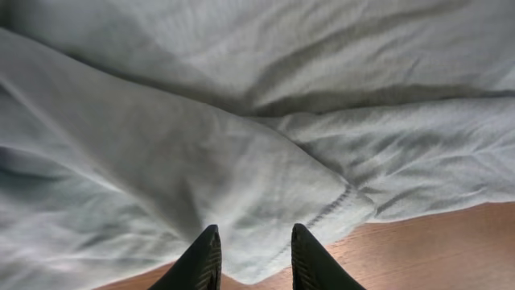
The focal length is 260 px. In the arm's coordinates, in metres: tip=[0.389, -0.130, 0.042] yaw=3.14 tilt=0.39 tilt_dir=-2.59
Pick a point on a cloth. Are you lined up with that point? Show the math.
Cloth: at (356, 150)
Spot straight below the gripper: (234, 201)
Gap right in the picture ≈ 0.082 m
Gap up in the picture ≈ 0.013 m
Picture right, in the arm's axes = (cos(yaw), sin(yaw)) = (cos(3.14), sin(3.14)) = (-1.000, 0.002)
Picture up, in the arm's axes = (-sin(yaw), cos(yaw)) = (-0.002, -1.000)
Move = gap right * picture right + gap up * picture up = 0.082 * (-1.000, 0.002) + 0.013 * (-0.002, -1.000) = (-0.082, -0.013) m
Goal = tip + move = (0.389, -0.130) + (-0.082, -0.013) = (0.307, -0.143) m
Distance to move = sqrt((-0.082)^2 + (-0.013)^2) = 0.083 m
Lined up (within 0.02 m)? 0.083 >= 0.02, so no
